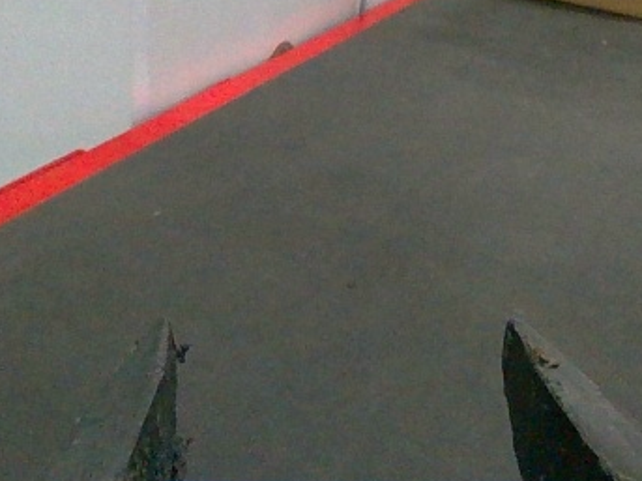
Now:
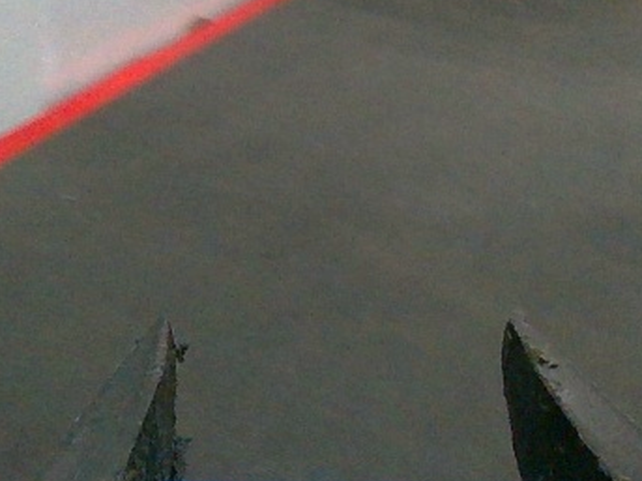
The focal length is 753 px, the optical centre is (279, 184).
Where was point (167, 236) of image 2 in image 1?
[251, 259]
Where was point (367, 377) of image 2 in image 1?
[452, 417]
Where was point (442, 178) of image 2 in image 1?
[529, 219]
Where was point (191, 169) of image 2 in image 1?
[276, 193]
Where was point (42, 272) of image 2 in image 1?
[129, 285]
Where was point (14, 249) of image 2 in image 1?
[102, 261]
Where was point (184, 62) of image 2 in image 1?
[269, 86]
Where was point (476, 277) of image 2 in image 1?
[564, 323]
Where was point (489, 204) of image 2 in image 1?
[578, 249]
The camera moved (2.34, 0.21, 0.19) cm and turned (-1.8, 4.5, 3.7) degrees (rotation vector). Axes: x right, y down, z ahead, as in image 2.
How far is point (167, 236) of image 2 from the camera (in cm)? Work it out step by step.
In image 1: (251, 259)
Lens distortion: small
Corrected for the turn = (251, 259) rotated by (1.8, -4.5, -3.7) degrees = (196, 239)
Disparity in x = 196 - 167 = 29 px
Pixels from centre = 196 - 279 = -83 px
Depth = (focal length * move right - pixels from centre * move ahead) / disparity = (753 * 2.34 - (-83) * 0.19) / 29 = (1762.02 - (-15.77)) / 29 = 1777.79 / 29 = 61.3 cm
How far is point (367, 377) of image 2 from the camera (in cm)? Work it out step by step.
In image 1: (452, 417)
Lens distortion: small
Corrected for the turn = (452, 417) rotated by (1.8, -4.5, -3.7) degrees = (403, 379)
Disparity in x = 403 - 367 = 36 px
Pixels from centre = 403 - 279 = 124 px
Depth = (focal length * move right - pixels from centre * move ahead) / disparity = (753 * 2.34 - 124 * 0.19) / 36 = (1762.02 - 23.56) / 36 = 1738.46 / 36 = 48.3 cm
